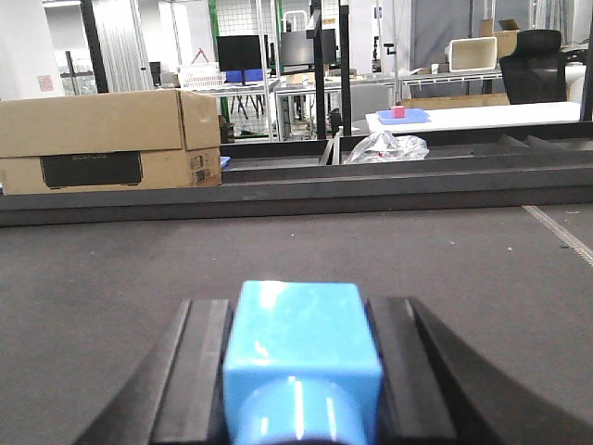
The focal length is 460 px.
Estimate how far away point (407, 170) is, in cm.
118.3
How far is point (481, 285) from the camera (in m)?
0.676
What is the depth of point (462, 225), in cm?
87.9
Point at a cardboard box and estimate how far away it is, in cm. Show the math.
Location: (145, 139)
Opposite edges: (107, 94), (111, 189)
Span in the image = sqrt((111 - 107)^2 + (189 - 94)^2) = 95 px
True span ≈ 21.2 cm
Distance = focal length * true span / span in the image = 460 * 21.2 / 95 = 102.7 cm
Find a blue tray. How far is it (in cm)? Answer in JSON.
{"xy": [414, 115], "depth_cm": 220.2}
